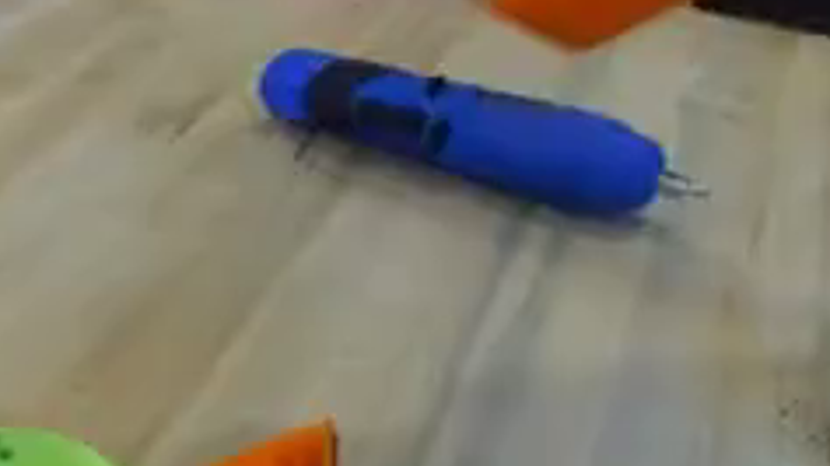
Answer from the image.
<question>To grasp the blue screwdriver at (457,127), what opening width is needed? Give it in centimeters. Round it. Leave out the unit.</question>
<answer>4</answer>
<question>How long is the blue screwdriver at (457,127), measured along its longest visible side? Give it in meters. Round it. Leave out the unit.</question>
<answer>0.21</answer>
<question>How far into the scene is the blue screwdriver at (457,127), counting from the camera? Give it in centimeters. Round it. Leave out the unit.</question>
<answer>61</answer>
